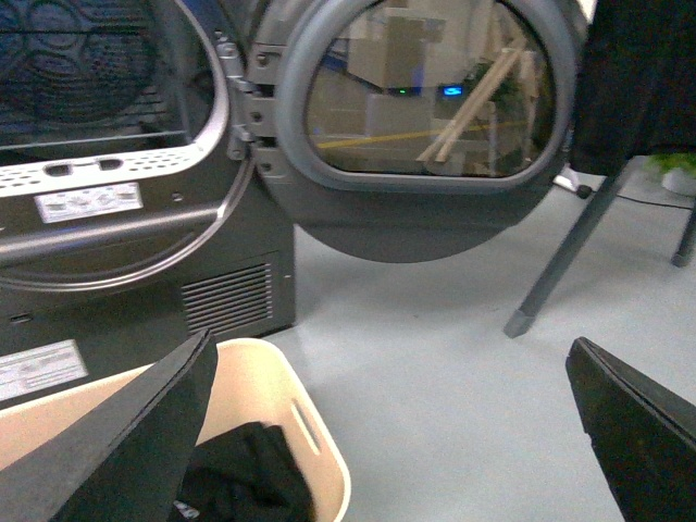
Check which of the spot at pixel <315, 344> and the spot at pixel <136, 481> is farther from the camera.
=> The spot at pixel <315, 344> is more distant.
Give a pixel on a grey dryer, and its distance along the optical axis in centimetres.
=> <99, 228>, 61.5 cm
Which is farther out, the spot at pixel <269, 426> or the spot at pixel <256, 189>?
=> That would be the spot at pixel <256, 189>.
